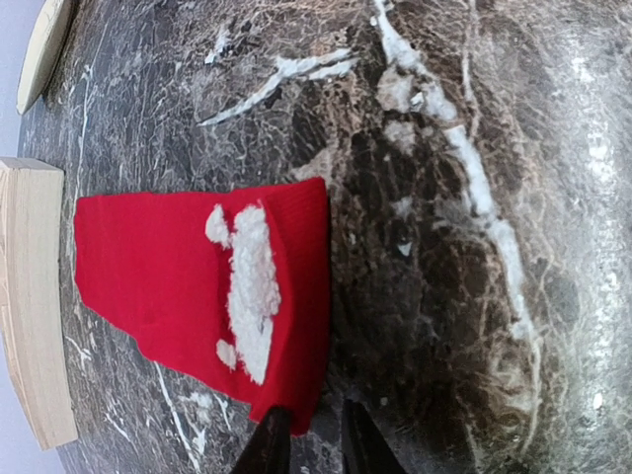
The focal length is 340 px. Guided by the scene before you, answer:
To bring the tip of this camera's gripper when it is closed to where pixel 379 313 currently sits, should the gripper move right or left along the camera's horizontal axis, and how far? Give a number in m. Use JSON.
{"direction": "right", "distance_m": 0.019}

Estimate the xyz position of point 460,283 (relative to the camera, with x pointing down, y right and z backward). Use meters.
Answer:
(0.012, 0.040, -0.082)

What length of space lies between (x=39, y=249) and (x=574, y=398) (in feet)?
1.154

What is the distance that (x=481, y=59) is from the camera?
0.075m

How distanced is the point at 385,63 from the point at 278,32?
4.7cm

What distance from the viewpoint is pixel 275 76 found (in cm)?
11.2

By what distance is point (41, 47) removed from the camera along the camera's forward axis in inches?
9.62

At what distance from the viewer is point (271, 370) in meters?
0.102

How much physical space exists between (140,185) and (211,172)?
0.058 meters

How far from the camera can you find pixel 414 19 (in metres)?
0.083

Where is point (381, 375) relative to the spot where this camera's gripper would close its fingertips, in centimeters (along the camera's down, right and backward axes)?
(-1.1, 2.0, -0.4)

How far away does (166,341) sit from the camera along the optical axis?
14.7cm

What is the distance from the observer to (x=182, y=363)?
0.471 feet

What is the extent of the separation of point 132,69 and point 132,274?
0.123 metres

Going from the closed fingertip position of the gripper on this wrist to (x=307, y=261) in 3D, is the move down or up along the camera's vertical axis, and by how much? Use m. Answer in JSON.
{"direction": "up", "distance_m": 0.045}

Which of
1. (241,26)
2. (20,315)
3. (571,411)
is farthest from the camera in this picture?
(20,315)

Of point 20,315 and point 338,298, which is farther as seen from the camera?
point 20,315

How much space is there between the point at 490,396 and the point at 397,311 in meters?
0.037

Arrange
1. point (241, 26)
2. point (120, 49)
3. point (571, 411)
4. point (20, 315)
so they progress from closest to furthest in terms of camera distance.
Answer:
point (571, 411), point (241, 26), point (120, 49), point (20, 315)

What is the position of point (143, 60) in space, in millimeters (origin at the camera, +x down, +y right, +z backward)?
(-104, -96, -164)

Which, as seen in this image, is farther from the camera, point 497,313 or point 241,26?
point 241,26

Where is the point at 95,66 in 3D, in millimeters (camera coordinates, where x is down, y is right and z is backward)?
(-136, -168, -208)

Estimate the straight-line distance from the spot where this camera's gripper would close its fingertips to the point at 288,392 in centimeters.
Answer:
1.2

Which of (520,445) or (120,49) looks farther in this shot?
(120,49)

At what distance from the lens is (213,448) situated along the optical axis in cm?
14.1

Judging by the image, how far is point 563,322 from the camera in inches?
2.63

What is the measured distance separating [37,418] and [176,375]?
0.881 feet
